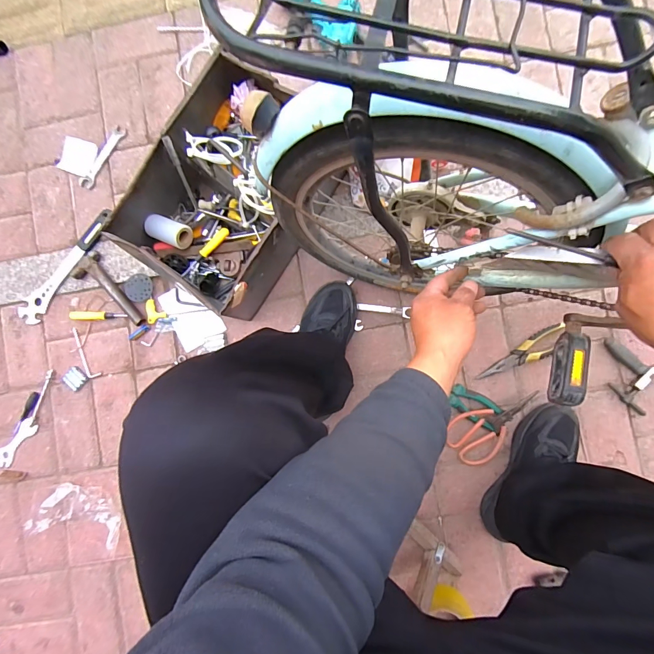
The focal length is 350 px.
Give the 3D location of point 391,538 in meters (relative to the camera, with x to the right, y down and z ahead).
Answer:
(0.050, 0.163, 0.269)

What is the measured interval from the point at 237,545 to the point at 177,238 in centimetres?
59.0

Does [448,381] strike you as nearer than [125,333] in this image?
Yes

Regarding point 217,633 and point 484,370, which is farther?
point 484,370

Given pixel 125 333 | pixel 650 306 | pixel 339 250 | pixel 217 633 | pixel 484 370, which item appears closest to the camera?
pixel 217 633

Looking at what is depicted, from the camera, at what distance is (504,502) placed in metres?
0.612

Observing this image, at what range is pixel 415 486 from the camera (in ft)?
0.981

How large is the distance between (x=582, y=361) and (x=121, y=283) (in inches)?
33.39

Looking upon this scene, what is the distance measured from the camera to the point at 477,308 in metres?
0.442

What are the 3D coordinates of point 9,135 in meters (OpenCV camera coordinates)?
(-0.691, -0.417, 0.759)

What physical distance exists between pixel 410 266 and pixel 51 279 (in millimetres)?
780

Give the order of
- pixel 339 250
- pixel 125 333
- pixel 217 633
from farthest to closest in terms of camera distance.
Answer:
pixel 125 333 → pixel 339 250 → pixel 217 633

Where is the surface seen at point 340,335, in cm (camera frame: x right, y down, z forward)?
(2.6, 1.6, 66.4)

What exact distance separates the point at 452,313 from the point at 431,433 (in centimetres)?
14.1

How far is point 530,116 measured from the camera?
219 mm

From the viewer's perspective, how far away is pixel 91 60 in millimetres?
766

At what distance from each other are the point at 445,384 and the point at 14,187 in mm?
982

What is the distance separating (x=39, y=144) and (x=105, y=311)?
1.286 feet

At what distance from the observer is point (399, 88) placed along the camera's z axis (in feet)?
0.732

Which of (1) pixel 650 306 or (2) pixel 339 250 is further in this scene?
(2) pixel 339 250

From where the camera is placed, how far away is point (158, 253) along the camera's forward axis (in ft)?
2.367

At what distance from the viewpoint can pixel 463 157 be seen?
1.106ft

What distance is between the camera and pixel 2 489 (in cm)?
76.7
